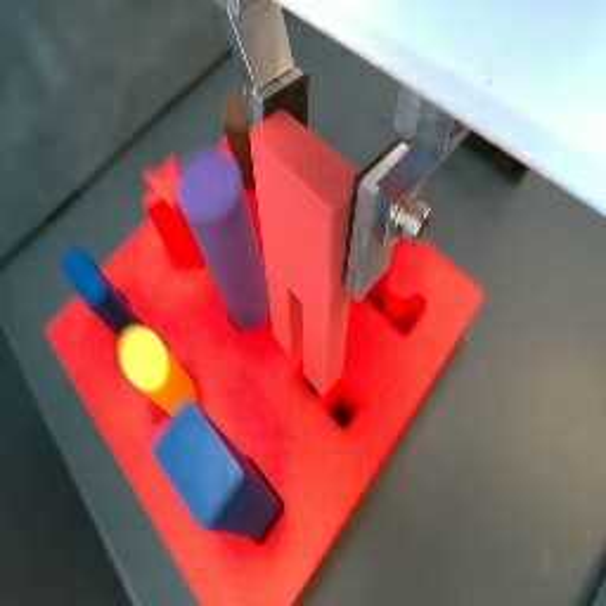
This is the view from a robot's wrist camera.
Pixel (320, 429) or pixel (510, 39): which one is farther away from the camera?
Pixel (320, 429).
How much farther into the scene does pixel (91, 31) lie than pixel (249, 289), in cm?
About 14.8 cm.
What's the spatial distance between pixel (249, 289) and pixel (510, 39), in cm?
About 18.1 cm.
